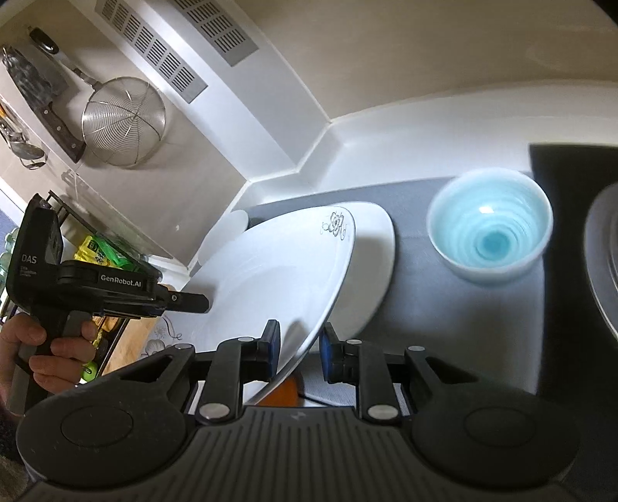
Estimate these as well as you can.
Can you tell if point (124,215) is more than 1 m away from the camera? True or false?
False

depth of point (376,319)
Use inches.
11.2 in

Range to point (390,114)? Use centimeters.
44.5 cm

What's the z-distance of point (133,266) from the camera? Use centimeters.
68.9 cm

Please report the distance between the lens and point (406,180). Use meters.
0.383 m

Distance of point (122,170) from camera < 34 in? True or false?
True

